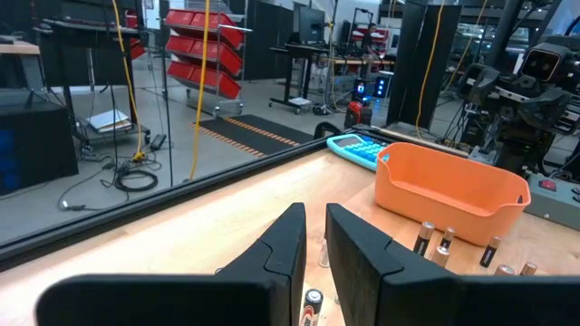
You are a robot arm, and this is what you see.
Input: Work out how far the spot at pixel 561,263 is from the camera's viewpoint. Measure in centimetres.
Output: About 39.2 centimetres
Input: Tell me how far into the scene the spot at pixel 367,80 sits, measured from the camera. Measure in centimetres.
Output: About 511.2 centimetres
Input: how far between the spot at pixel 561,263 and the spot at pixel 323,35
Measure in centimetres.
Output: About 441.8 centimetres
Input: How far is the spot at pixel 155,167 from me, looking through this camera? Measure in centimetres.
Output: About 229.2 centimetres
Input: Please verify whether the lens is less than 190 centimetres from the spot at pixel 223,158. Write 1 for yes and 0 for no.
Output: 0
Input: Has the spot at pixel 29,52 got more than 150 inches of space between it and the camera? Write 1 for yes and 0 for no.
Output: 0
